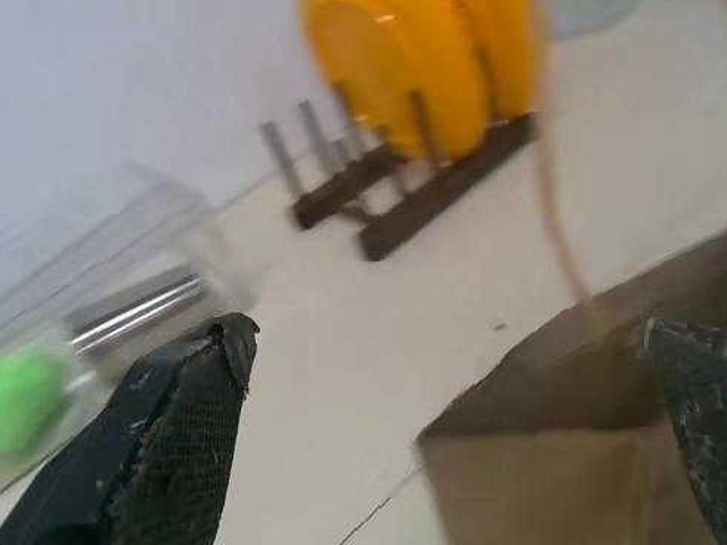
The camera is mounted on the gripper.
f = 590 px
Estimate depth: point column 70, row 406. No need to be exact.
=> 395 mm
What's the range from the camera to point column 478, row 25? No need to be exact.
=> 431 mm
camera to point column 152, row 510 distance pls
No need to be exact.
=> 66 mm
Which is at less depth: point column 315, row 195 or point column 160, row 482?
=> point column 160, row 482
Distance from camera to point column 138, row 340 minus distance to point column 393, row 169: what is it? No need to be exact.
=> -121 mm
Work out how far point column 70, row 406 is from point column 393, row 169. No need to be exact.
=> 322 mm
